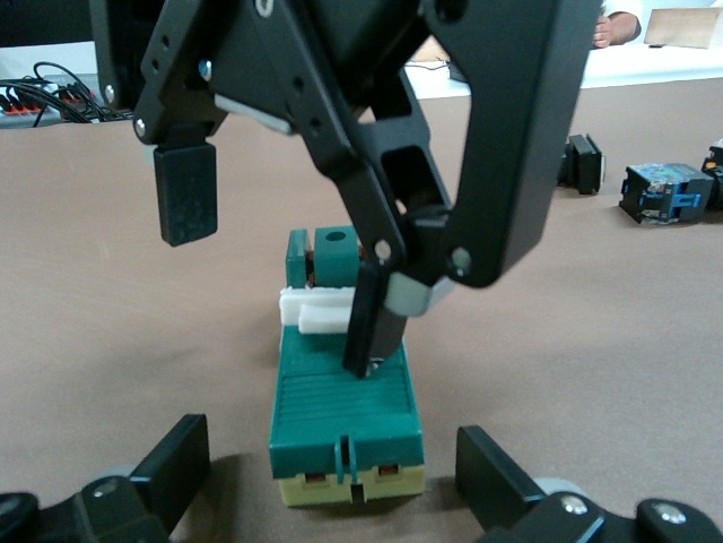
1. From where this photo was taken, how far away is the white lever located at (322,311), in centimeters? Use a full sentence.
The estimated depth of the white lever located at (322,311) from the camera is 14.9 cm.
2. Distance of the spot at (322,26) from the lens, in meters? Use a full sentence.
From the viewpoint of this photo, the spot at (322,26) is 0.103 m away.
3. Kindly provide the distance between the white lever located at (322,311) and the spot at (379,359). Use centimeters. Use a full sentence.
The real-world distance between the white lever located at (322,311) and the spot at (379,359) is approximately 2.7 cm.
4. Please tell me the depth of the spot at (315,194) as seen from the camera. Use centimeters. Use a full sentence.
The range from the camera to the spot at (315,194) is 35.7 cm.
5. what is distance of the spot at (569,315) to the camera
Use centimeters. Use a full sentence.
Measured from the camera, the spot at (569,315) is 20.8 cm away.
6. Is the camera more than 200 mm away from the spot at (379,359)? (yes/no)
no
